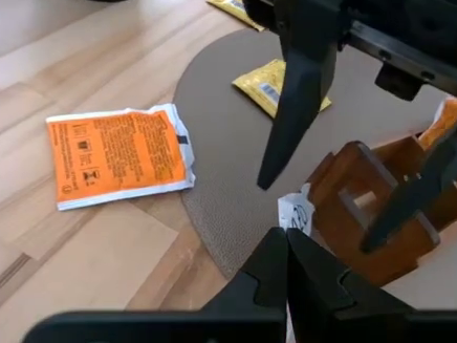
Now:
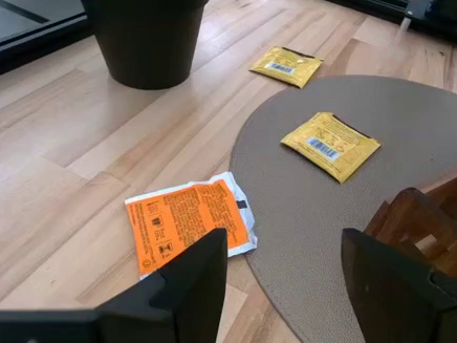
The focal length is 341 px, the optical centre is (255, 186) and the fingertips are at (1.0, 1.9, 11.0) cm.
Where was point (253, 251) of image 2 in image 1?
[189, 190]
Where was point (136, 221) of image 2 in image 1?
[59, 142]
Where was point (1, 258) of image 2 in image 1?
out of view
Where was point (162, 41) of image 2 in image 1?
out of view
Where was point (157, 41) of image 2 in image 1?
out of view
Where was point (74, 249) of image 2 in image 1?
out of view
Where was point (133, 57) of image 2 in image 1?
out of view
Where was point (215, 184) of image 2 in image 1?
[155, 114]
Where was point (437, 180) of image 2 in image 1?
[382, 141]
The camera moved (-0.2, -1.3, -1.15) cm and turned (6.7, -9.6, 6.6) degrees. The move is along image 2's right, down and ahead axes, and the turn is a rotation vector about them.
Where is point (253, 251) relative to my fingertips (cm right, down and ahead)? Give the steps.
In image 1: (189, 190)
Lens distortion: small
With the camera's turn undone = (189, 190) rotated by (-6.7, 9.6, -6.6) degrees = (250, 234)
Disparity in y = 234 - 251 = -17 px
Pixels from centre = 234 - 186 = 48 px
Depth = (focal length * move down - pixels from centre * move ahead) / disparity = (341 * (-1.3) - 48 * (-1.15)) / (-17) = (-443.3 - (-55.2)) / (-17) = -388.1 / (-17) = 22.8 cm
Right of the camera = (x - centre x) * depth / focal length = (253 - 255) * 22.8 / 341 = -0.1 cm
Down from the camera = (y - centre y) * depth / focal length = (251 - 186) * 22.8 / 341 = 4.3 cm
Offset = (right, down, depth) - fingertips = (-0.1, 4.3, 22.8) - (1.0, 1.9, 11.0) = (-1.1, 2.4, 11.8) cm
Is that point where the fingertips would close? no
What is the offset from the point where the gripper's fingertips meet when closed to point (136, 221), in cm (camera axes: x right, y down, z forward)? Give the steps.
In image 1: (59, 142)
Lens distortion: small
With the camera's turn undone = (59, 142) rotated by (-6.7, 9.6, -6.6) degrees = (128, 202)
Disparity in y = 202 - 221 = -19 px
Pixels from centre = 202 - 186 = 16 px
Depth = (focal length * move down - pixels from centre * move ahead) / disparity = (341 * (-1.3) - 16 * (-1.15)) / (-19) = (-443.3 - (-18.4)) / (-19) = -424.9 / (-19) = 22.4 cm
Right of the camera = (x - centre x) * depth / focal length = (136 - 255) * 22.4 / 341 = -7.8 cm
Down from the camera = (y - centre y) * depth / focal length = (221 - 186) * 22.4 / 341 = 2.3 cm
Offset = (right, down, depth) - fingertips = (-7.8, 2.3, 22.4) - (1.0, 1.9, 11.0) = (-8.8, 0.4, 11.4) cm
Is that point where the fingertips would close? no
